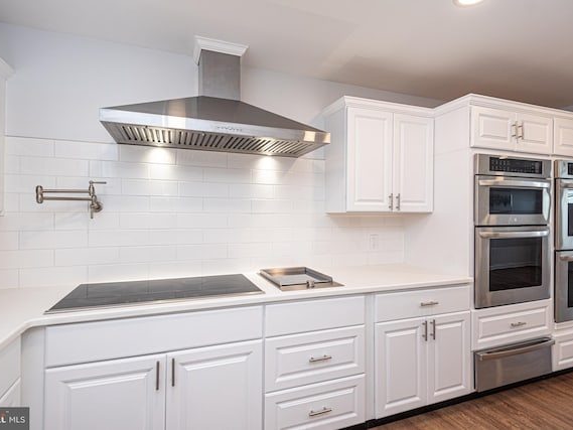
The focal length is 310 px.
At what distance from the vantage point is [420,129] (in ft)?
7.76

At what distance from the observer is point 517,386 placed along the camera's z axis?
7.72ft

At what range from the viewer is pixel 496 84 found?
259 centimetres

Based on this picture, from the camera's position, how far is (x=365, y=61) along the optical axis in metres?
2.21

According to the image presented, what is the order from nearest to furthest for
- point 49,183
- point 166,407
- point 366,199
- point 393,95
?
point 166,407 → point 49,183 → point 366,199 → point 393,95

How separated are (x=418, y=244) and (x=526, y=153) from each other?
998 millimetres

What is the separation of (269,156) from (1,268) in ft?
5.68

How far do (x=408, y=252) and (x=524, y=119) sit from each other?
4.23 feet

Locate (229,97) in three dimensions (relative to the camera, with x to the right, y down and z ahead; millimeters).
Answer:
(-365, -746, 1968)

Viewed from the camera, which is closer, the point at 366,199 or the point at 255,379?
the point at 255,379

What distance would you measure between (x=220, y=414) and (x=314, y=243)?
51.5 inches

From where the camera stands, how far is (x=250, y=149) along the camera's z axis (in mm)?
2098

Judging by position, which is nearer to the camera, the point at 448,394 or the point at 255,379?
the point at 255,379

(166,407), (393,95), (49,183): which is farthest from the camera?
(393,95)

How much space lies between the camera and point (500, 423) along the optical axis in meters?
1.95

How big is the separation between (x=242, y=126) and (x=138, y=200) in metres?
0.86

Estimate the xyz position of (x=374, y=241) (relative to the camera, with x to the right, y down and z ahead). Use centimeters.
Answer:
(74, 22, 265)

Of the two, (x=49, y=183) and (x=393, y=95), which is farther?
(x=393, y=95)

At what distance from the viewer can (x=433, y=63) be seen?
224 centimetres

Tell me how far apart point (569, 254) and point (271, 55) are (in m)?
2.69

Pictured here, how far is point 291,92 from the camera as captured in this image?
7.82 ft

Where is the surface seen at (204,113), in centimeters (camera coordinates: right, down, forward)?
(-44, -55, 168)

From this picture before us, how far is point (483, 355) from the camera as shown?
2.13 m
